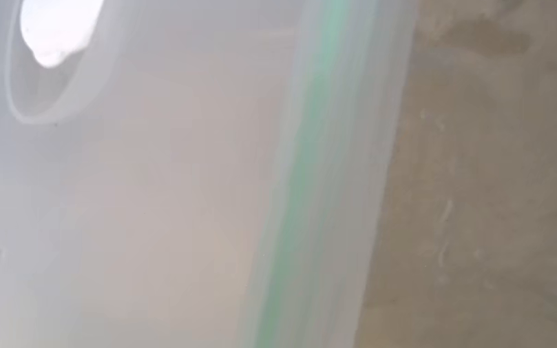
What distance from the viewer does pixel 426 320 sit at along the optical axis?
5.67 inches

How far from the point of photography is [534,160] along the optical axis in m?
0.148

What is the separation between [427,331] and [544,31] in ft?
0.258

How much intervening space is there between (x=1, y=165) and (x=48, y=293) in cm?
4.0

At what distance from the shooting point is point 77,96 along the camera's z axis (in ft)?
0.397

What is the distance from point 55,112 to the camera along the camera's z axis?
12.2 centimetres

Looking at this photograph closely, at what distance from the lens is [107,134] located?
0.116 metres

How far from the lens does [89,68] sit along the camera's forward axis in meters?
0.121

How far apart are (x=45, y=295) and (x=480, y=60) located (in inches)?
5.31

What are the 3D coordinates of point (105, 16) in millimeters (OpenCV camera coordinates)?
(-46, -40, 123)

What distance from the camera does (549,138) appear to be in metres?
0.149

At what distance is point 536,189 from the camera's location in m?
0.146

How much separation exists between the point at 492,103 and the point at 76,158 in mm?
113

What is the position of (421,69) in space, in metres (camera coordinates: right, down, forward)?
(0.037, -0.027, 0.162)

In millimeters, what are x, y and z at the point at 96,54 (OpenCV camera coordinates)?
(-48, -31, 122)

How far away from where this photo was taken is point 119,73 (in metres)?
0.118
